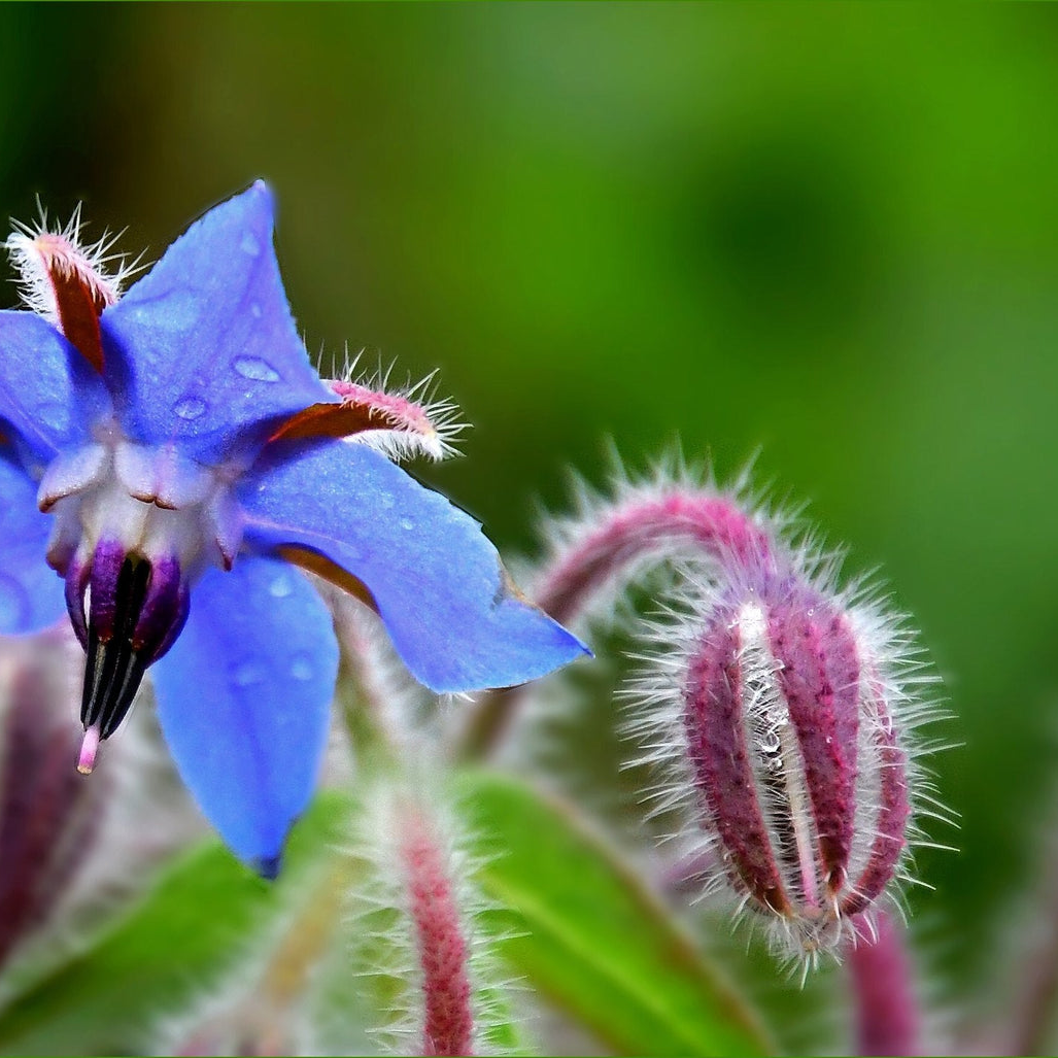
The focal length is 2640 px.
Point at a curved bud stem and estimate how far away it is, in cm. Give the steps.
Pixel: (617, 561)
Opposite edges: (459, 746), (721, 492)
Size in the image = √((721 − 459)² + (746 − 492)²) = 365 px
Actual size ≈ 1.0 cm
Distance from the camera = focal length × actual size / size in the image = 2640 × 1.0 / 365 = 7.2 cm
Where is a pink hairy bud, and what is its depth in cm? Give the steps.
Pixel: (757, 698)
Opposite edges: (637, 484), (874, 903)
Size in the image = √((874 − 637)² + (903 − 484)²) = 481 px
Actual size ≈ 1.2 cm
Distance from the camera = focal length × actual size / size in the image = 2640 × 1.2 / 481 = 6.6 cm
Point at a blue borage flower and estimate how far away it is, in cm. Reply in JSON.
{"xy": [152, 499], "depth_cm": 6.9}
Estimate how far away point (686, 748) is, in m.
0.068
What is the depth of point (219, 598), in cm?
7.0
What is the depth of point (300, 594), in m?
0.069
